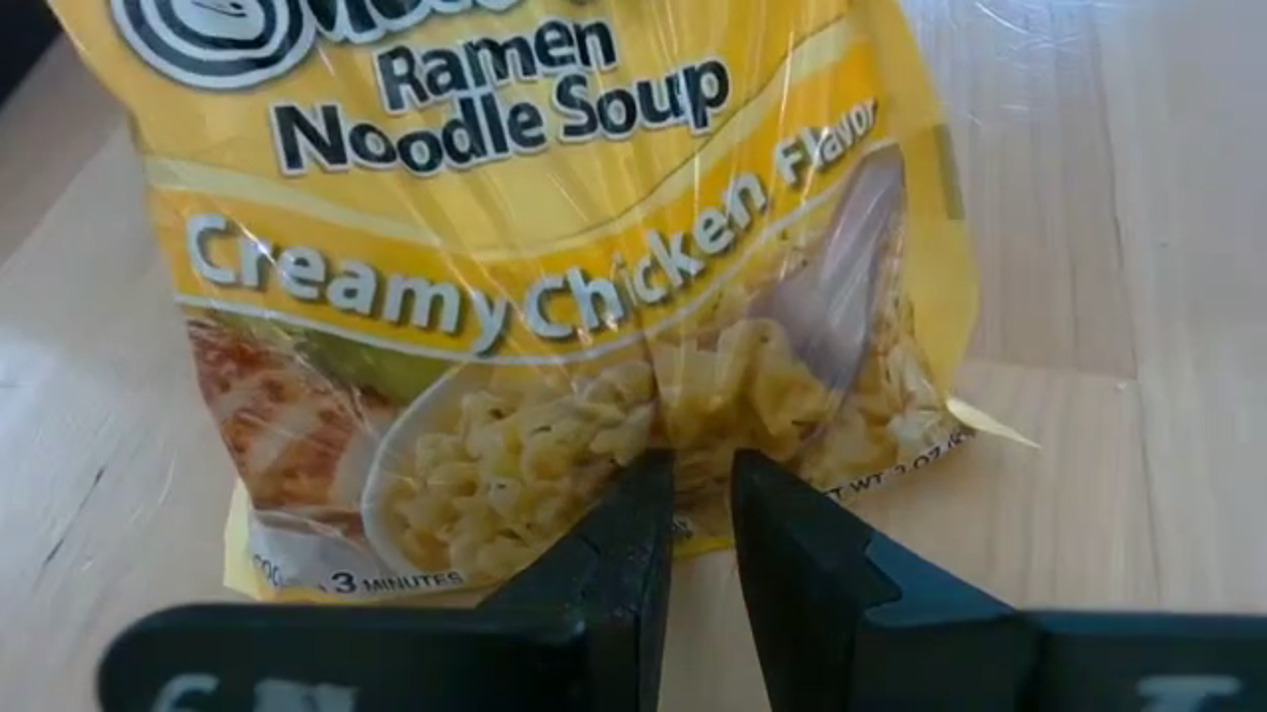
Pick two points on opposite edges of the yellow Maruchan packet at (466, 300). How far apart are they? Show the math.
Actual span ≈ 13.4 cm
Endpoints: (179, 300), (974, 300)
Span in the image = 974 − 179 = 795 px
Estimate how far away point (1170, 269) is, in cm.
12.9
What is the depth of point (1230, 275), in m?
0.126
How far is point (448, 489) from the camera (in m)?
0.103
